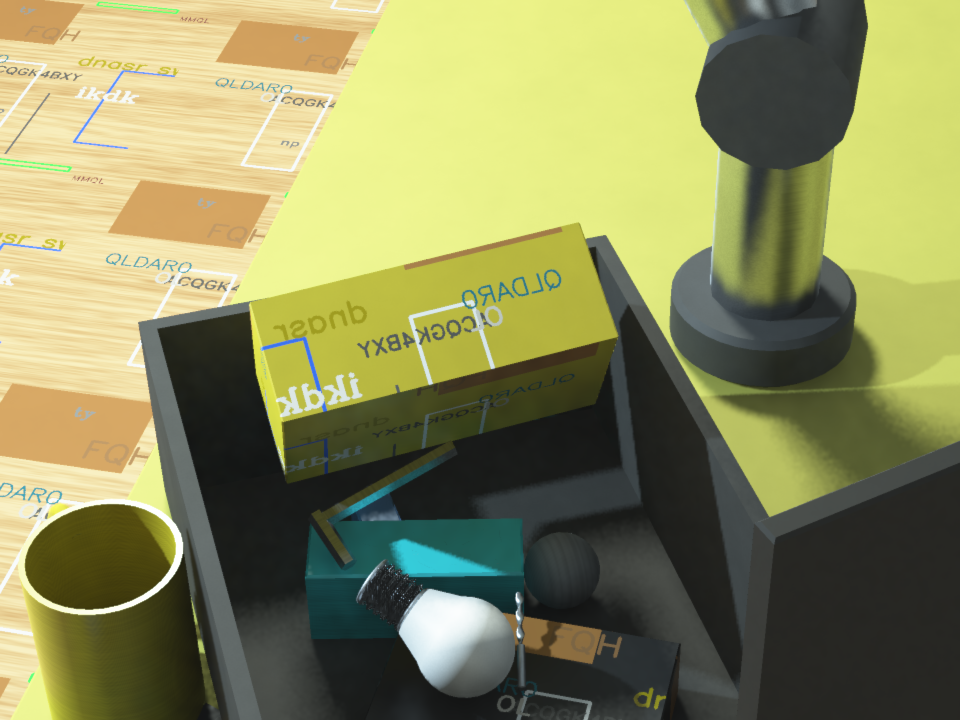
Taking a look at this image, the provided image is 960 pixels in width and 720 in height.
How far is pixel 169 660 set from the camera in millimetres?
977

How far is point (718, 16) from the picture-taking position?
1087 millimetres

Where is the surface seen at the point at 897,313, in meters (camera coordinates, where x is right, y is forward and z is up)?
(0.258, 1.264, 0.029)

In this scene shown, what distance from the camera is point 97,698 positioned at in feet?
3.193

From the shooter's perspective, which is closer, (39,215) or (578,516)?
(578,516)

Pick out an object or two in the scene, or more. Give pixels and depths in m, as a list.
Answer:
- box (432, 351): 0.977 m

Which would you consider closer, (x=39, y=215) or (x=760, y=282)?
(x=760, y=282)

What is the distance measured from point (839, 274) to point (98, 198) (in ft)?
4.713

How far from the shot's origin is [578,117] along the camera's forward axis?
1445 mm

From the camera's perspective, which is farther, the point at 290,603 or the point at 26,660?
the point at 26,660

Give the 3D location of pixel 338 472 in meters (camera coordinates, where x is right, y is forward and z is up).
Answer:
(-0.080, 1.155, -0.064)

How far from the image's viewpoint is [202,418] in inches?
43.96

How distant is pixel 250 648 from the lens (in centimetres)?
105.2

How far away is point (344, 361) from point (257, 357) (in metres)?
0.067

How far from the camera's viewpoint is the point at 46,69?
2731 millimetres

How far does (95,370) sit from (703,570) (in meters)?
1.313

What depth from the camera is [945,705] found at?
536mm

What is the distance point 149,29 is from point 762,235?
1795 mm
